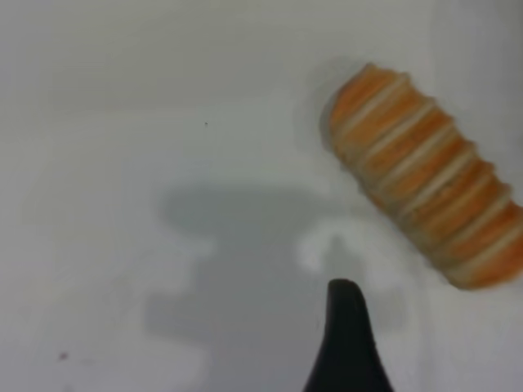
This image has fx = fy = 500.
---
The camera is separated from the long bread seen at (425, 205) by 286 millimetres.
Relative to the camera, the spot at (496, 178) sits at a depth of 294 millimetres.
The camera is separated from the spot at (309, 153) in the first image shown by 327 millimetres.
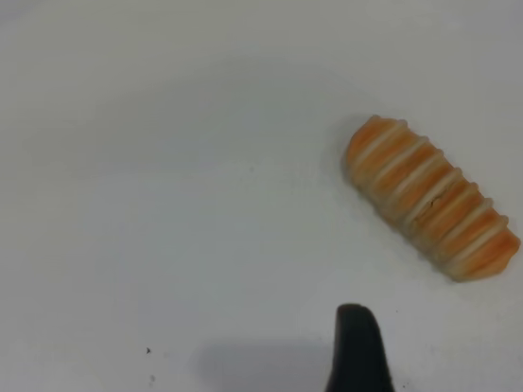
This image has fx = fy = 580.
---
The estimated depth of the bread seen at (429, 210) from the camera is 419 millimetres.
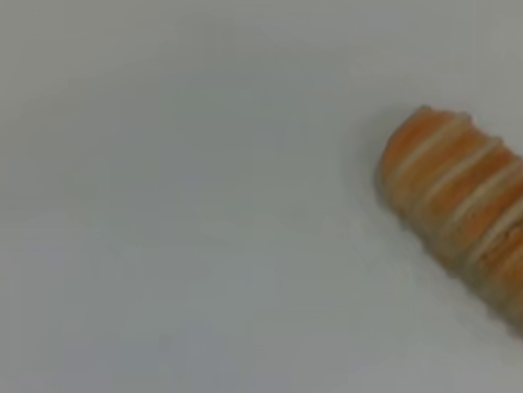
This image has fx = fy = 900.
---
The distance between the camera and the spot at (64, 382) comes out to 468 millimetres.
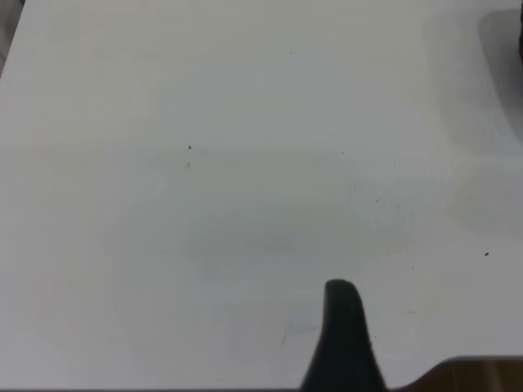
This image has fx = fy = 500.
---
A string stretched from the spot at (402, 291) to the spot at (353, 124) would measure 181 millimetres.
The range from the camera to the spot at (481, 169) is 494 millimetres.
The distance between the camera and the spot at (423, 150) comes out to 504 millimetres.
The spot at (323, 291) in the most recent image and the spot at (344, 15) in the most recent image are 339 millimetres apart.
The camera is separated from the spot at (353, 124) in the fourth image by 517 millimetres.
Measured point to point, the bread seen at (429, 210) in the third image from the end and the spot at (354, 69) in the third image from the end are 152 millimetres apart.
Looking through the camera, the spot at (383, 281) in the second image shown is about 446 millimetres away.
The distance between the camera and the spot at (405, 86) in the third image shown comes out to 527 millimetres.
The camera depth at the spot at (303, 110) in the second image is 493 millimetres.
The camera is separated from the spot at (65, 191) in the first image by 316 millimetres.
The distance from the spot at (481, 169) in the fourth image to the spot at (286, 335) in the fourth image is 253 millimetres.
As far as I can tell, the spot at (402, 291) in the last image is 434 millimetres from the camera.
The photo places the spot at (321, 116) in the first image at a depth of 331 millimetres.
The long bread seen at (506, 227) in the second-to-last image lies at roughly 447 millimetres from the camera.
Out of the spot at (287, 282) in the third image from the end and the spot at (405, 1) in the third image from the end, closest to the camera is the spot at (287, 282) in the third image from the end.
